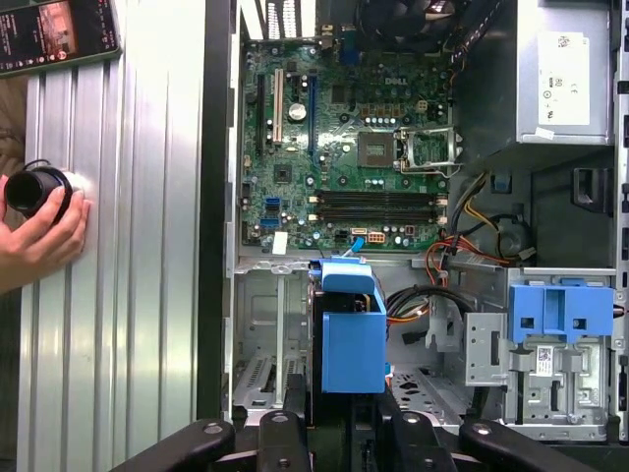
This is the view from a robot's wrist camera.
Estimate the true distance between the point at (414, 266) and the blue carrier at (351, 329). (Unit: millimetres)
Approximately 363 mm
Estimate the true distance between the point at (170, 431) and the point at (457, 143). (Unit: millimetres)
Approximately 490 mm
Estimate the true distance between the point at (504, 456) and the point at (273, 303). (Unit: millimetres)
Approximately 390 mm
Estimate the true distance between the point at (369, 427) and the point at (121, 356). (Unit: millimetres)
Approximately 444 mm
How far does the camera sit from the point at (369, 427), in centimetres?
Approximately 12.3 cm
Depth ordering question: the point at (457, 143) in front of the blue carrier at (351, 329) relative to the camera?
No
